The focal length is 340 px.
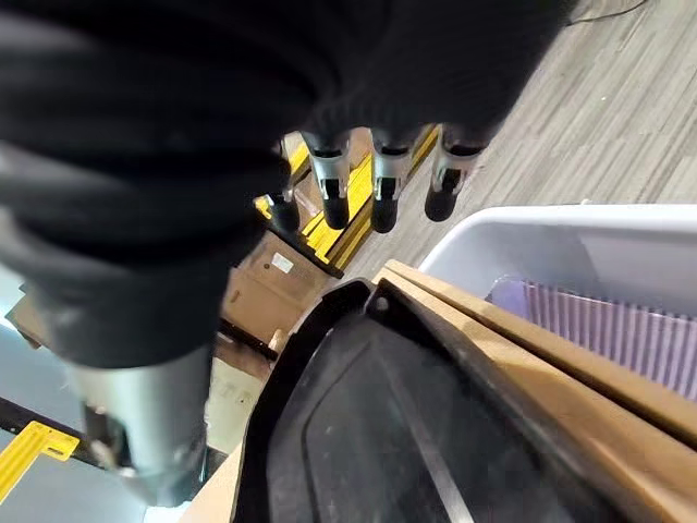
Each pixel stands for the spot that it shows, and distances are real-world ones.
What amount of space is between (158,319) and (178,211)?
1.15 inches

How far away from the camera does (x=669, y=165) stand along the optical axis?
0.730 metres

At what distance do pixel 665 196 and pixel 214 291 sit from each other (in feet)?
3.138

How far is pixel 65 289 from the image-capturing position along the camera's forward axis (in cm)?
6.6

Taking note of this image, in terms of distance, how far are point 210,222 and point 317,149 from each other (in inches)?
2.89

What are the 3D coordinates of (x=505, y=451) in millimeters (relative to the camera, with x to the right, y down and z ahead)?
(57, 57, 115)

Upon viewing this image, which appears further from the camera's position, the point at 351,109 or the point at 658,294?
the point at 658,294

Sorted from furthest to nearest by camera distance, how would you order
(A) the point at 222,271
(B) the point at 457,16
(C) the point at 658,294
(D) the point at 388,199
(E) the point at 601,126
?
(E) the point at 601,126 > (C) the point at 658,294 > (D) the point at 388,199 > (A) the point at 222,271 > (B) the point at 457,16

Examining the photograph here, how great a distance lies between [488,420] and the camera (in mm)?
126

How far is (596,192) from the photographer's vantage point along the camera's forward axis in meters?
0.827

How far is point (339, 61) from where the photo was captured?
0.065 meters

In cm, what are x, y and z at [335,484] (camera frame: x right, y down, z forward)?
(0.2, 9.9, 16.6)

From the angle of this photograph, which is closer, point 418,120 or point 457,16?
point 457,16

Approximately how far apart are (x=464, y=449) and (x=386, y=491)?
40 mm

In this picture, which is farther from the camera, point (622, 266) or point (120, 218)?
point (622, 266)

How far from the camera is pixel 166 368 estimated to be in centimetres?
9.6

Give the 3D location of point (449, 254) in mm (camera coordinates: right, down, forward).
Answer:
(131, -27, 385)

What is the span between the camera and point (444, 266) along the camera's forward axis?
39.0 centimetres

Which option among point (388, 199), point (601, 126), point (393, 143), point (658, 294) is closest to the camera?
point (393, 143)

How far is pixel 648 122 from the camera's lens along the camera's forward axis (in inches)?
32.40

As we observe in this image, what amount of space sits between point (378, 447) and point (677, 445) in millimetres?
105

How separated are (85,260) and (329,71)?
58mm

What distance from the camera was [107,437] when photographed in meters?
0.121
